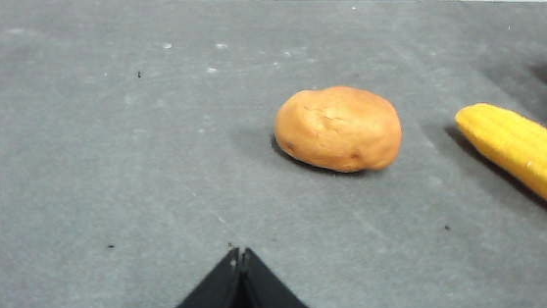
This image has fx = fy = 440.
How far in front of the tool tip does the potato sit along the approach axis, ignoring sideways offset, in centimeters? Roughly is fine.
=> 18
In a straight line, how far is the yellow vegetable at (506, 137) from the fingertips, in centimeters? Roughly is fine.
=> 29
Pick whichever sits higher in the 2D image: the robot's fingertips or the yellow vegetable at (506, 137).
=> the yellow vegetable at (506, 137)
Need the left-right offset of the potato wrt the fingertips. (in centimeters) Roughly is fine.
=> right: 7
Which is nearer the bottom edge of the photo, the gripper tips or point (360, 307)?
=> point (360, 307)
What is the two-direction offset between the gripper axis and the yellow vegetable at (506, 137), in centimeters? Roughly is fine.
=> right: 20, down: 2
